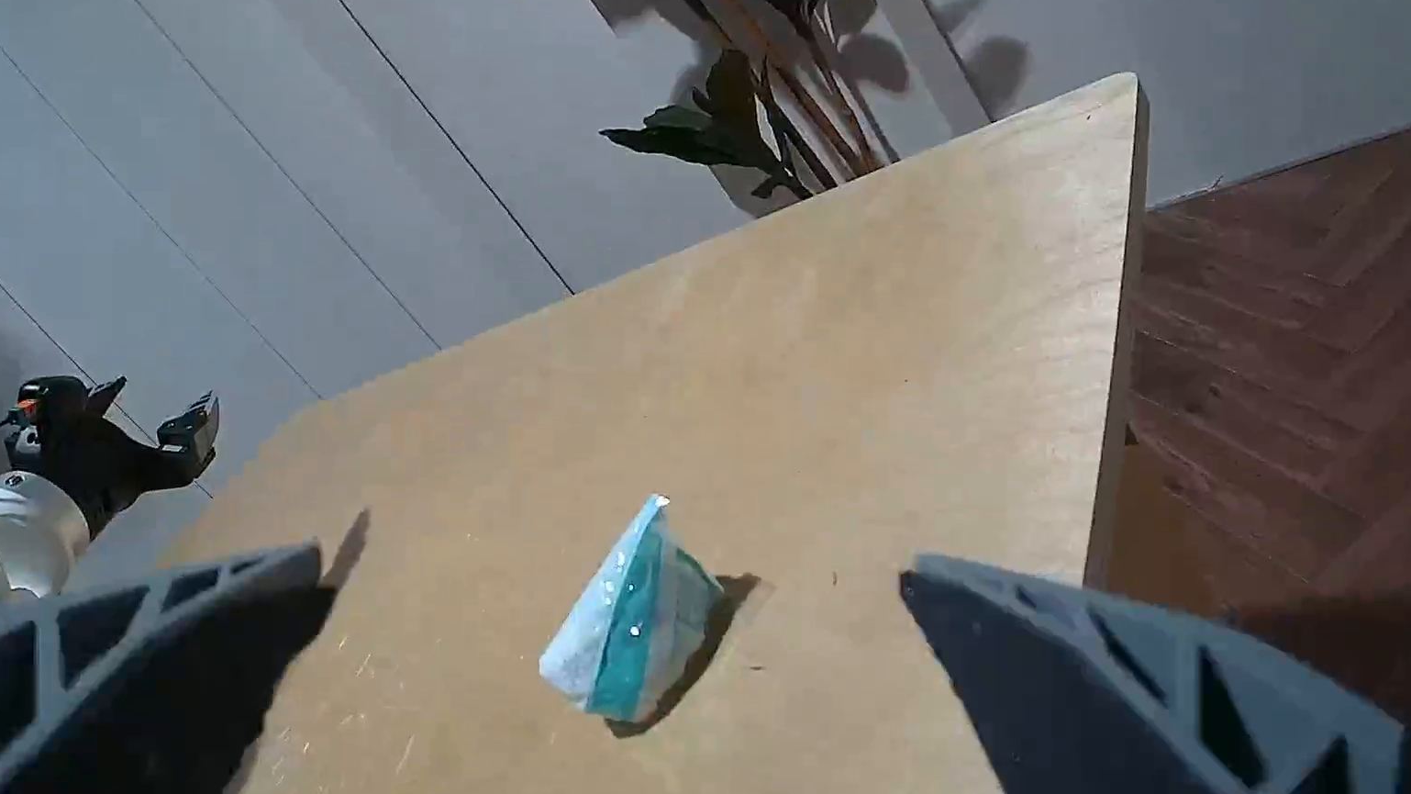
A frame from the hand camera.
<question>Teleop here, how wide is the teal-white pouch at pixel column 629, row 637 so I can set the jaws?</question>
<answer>5 centimeters</answer>
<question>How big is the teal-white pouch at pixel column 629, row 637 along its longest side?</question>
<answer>7 centimeters</answer>
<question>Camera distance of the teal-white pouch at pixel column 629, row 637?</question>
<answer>34 centimeters</answer>
